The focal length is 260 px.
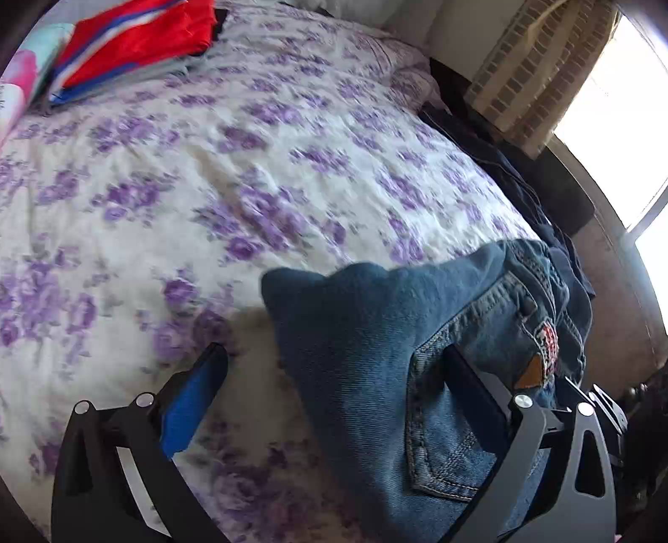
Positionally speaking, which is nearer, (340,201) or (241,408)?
(241,408)

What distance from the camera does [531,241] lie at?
166mm

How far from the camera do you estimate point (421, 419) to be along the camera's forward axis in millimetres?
87

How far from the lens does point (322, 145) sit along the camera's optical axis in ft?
0.760

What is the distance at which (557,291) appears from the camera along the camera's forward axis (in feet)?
0.464

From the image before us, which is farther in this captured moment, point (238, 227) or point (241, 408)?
point (238, 227)

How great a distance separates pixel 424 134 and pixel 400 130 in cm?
8.3

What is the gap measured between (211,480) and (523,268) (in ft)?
0.677

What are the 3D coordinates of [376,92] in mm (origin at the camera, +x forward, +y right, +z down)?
(483, 96, -404)

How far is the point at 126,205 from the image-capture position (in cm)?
12.0

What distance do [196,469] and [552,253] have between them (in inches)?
11.05

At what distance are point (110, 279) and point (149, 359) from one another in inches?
1.88

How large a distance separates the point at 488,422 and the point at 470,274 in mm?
73

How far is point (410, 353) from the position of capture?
93 millimetres

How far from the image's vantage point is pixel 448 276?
0.106 meters

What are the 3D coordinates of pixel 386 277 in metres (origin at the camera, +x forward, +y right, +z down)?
(0.093, 0.019, 0.002)

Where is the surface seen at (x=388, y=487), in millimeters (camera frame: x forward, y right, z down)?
(70, 20, 79)

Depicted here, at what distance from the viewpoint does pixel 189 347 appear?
0.331 ft

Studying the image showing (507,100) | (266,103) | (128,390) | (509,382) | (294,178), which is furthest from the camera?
(507,100)

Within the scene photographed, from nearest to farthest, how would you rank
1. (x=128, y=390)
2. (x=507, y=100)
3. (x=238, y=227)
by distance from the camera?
(x=128, y=390) < (x=238, y=227) < (x=507, y=100)

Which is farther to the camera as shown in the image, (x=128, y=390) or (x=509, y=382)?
(x=509, y=382)

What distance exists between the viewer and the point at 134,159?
0.456 ft

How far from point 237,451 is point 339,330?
70 millimetres
